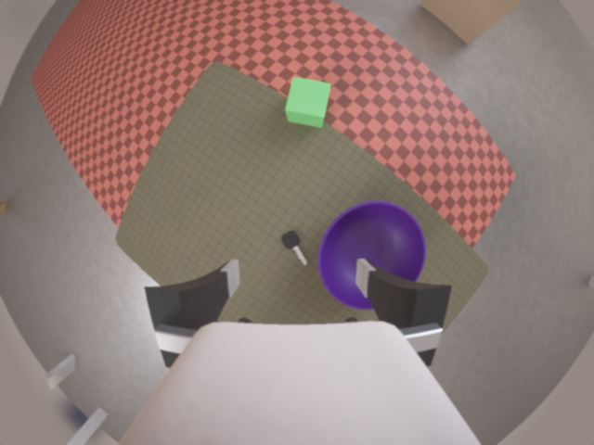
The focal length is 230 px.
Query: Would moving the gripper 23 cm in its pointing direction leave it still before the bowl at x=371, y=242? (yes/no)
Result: No.
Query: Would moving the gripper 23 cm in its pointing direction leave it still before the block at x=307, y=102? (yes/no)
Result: No.
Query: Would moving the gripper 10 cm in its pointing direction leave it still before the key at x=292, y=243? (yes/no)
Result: Yes.
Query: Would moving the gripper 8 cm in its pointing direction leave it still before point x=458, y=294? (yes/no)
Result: Yes.
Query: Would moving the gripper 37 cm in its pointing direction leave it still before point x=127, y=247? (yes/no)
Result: No.
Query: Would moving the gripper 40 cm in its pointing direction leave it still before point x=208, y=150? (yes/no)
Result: No.
